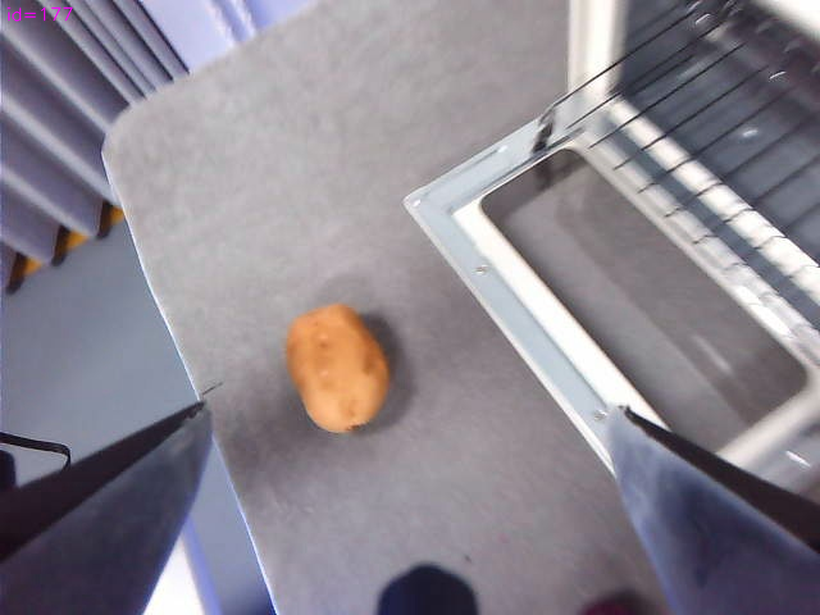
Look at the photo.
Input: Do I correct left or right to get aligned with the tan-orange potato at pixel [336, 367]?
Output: left
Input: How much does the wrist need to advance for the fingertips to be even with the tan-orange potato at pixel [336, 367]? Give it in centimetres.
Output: 22
